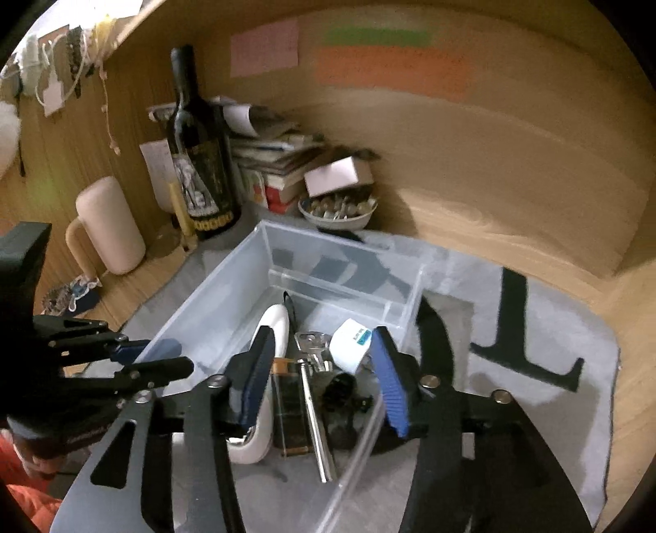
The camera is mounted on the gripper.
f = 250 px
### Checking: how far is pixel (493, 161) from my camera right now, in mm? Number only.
243

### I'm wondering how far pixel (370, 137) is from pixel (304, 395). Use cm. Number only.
32.5

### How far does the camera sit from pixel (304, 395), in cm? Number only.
17.7

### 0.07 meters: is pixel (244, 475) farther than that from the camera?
Yes

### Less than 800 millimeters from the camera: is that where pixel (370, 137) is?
Yes

